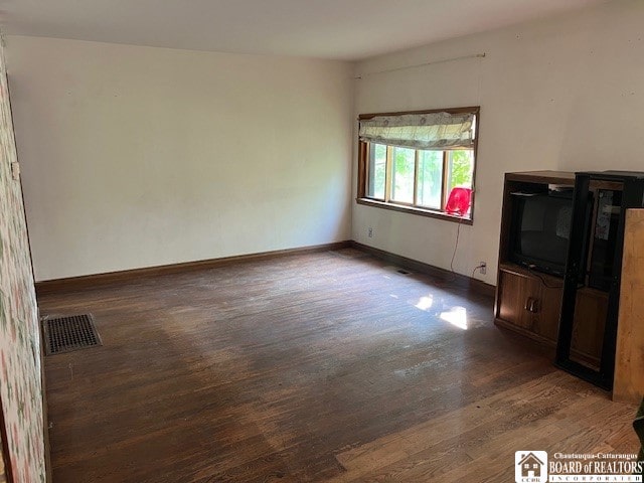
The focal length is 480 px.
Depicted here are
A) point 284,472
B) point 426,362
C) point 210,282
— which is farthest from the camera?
point 210,282

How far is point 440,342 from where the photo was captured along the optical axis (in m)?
3.53

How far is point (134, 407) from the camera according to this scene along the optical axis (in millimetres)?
2707

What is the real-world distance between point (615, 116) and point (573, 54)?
615 mm

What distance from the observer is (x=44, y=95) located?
14.8 ft

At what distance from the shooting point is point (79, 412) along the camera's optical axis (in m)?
2.66

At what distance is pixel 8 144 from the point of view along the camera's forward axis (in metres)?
2.88

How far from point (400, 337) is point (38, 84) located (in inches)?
158

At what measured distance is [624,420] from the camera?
256cm

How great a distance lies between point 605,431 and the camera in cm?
247

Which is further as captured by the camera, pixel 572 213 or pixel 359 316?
pixel 359 316

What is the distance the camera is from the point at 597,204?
2.99 meters

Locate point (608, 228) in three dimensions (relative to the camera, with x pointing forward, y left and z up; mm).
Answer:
(2930, -1752, 77)

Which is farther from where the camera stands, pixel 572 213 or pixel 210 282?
pixel 210 282

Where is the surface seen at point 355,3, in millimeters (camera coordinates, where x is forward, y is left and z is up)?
(3332, -235, 1657)

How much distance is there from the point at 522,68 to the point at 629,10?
88cm

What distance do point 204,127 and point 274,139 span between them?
853 mm

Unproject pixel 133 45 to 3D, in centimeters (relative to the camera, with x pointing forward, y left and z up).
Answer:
(480, 189, 196)

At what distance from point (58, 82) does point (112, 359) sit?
2.86 metres

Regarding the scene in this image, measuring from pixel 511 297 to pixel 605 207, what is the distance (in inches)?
40.9

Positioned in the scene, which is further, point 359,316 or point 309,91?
point 309,91

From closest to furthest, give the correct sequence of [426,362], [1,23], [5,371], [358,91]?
[5,371]
[426,362]
[1,23]
[358,91]

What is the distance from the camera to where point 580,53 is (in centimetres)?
365
